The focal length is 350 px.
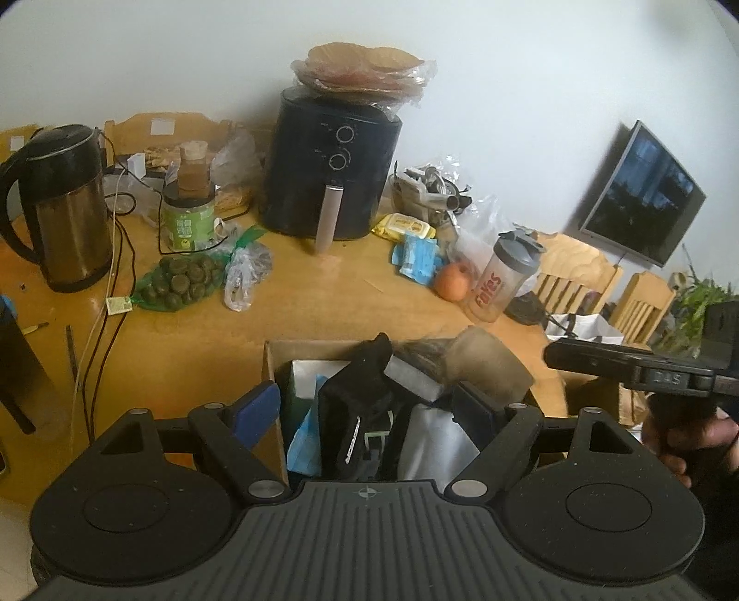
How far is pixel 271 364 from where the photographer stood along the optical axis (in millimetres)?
285

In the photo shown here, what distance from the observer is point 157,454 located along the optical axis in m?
0.06

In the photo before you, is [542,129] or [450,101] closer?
[450,101]

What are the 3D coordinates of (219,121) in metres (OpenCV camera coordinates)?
(-0.397, -0.496, 0.765)

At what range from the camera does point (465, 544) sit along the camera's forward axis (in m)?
0.04

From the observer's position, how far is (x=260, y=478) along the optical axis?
0.06 metres

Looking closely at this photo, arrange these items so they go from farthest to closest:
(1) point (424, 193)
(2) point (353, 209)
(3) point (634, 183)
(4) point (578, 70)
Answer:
(3) point (634, 183)
(4) point (578, 70)
(1) point (424, 193)
(2) point (353, 209)

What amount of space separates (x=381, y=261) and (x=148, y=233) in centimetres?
47.8

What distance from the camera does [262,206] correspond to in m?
0.66

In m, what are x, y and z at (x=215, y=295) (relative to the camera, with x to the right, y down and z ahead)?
(-0.238, -0.018, 0.506)

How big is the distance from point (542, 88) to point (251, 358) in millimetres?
1117

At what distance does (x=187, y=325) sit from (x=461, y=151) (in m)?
0.92

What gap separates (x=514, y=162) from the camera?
1.02 metres

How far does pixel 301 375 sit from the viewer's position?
27.7 centimetres

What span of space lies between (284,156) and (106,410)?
19.49 inches

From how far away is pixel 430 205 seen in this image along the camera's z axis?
0.72 metres

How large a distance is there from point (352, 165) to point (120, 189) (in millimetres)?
505

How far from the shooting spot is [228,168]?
708 millimetres

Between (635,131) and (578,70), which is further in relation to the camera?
(635,131)

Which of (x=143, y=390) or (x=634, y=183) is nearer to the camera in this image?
(x=143, y=390)

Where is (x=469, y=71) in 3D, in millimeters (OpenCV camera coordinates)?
(295, -673, 783)

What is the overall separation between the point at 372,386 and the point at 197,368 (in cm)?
27.2

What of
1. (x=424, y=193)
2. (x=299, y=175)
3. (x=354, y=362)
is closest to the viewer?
(x=354, y=362)
